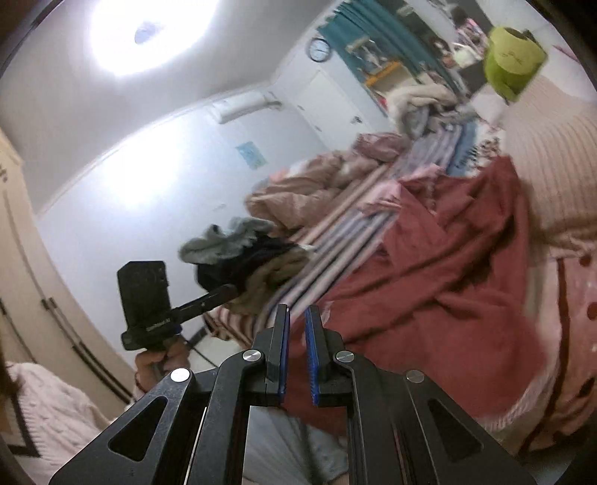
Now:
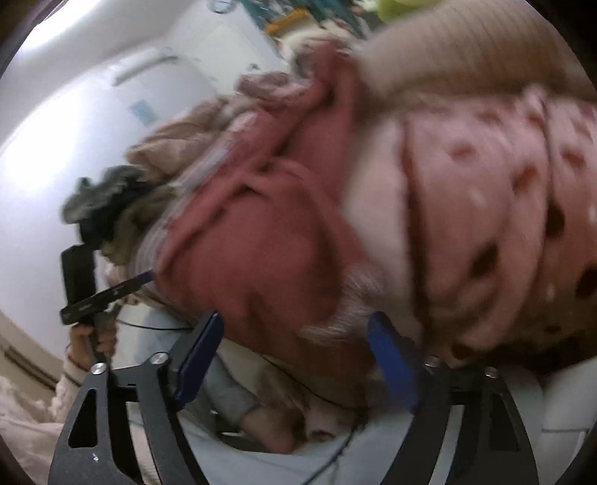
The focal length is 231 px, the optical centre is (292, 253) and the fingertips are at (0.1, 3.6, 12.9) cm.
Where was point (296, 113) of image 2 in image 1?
[487, 240]
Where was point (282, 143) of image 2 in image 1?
[473, 267]
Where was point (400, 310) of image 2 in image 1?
[538, 411]
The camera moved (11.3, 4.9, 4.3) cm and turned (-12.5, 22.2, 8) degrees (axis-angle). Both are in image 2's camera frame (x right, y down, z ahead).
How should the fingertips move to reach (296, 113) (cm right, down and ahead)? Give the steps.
In image 1: (487, 240)
Lens distortion: too large to triangulate
Depth by eye ≈ 19.5 cm
Right of the camera ≈ 0.4 cm
Down from the camera ≈ -13.7 cm
From the fingertips = (right, down, depth) - fingertips = (0.4, -13.7, 19.5) - (0.1, 3.6, 12.9) = (0.3, -17.3, 6.6) cm
Between the fingers? no
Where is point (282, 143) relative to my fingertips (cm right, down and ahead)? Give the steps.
In image 1: (473, 267)
Lens distortion: too large to triangulate
Depth by eye ≈ 20.0 cm
Right of the camera ≈ -1.0 cm
Down from the camera ≈ -10.4 cm
From the fingertips = (right, down, depth) - fingertips = (-1.0, -10.4, 20.0) - (0.1, 3.6, 12.9) = (-1.1, -14.0, 7.1) cm
Between the fingers? no
